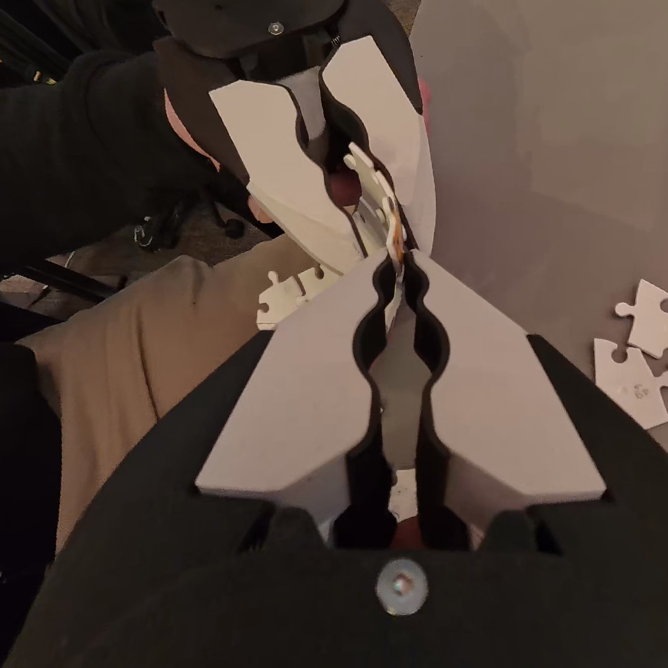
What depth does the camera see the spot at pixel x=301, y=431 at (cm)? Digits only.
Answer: 7.6
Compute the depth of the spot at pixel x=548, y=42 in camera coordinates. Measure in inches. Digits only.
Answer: 9.1
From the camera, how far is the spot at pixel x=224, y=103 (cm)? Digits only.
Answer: 15.7
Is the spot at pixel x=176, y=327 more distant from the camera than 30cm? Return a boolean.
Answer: true
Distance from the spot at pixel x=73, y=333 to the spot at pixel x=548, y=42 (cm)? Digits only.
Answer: 45.2
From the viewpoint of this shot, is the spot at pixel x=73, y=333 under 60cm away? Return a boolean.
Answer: true
